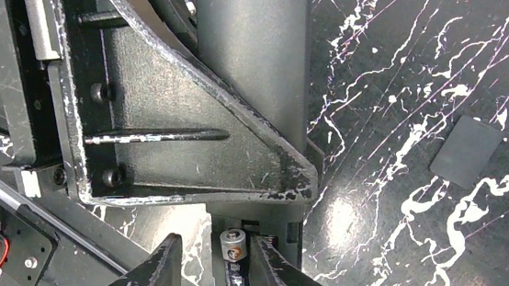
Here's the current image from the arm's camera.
(1) Estimate how much forward motion is left before the fingertips draw level with the remote.
Solution: 27 mm
(2) left or right of the gripper, the remote?
Solution: Right
